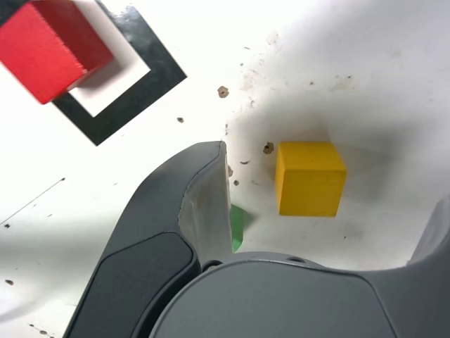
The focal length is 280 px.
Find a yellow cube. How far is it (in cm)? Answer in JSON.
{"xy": [309, 178], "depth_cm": 17.5}
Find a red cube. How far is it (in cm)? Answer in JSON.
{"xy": [49, 46], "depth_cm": 14.8}
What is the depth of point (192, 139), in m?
0.215
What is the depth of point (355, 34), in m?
0.169
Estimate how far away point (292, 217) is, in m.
0.250
